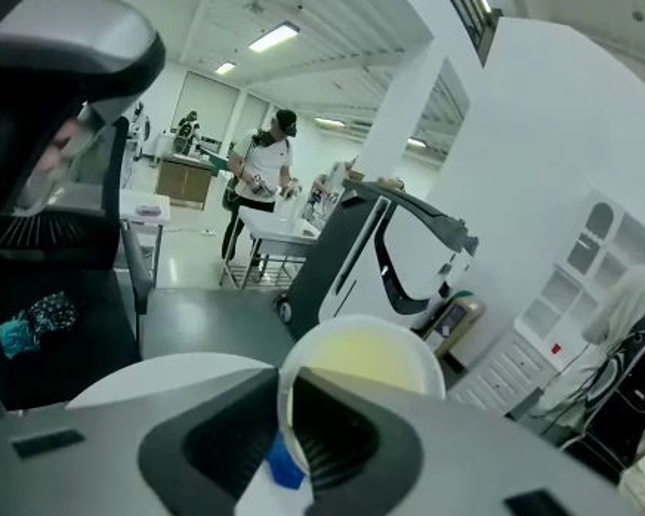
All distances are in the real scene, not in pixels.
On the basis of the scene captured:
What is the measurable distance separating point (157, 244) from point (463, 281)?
2370 millimetres

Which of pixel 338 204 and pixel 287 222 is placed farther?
pixel 287 222

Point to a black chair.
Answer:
(48, 280)

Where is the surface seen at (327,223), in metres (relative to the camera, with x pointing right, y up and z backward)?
(0.032, 0.196, -1.278)

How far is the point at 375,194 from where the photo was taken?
107.2cm

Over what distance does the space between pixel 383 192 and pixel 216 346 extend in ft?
3.88

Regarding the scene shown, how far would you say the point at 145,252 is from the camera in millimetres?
1179

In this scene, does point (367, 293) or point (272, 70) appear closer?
point (367, 293)

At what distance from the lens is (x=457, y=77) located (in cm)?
156.3

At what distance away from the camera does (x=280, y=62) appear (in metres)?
3.11

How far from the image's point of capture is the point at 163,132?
13.135 ft

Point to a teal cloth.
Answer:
(37, 318)

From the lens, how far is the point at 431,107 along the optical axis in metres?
2.83

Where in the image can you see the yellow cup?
(373, 352)

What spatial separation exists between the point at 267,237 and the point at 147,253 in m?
0.82

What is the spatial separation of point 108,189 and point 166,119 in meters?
5.47

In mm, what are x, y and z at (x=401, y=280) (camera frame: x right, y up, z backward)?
(356, -99, -990)

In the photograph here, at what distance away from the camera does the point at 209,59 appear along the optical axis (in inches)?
130.93

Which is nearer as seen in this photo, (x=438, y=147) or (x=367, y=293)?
(x=367, y=293)

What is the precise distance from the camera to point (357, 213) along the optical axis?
1129 mm
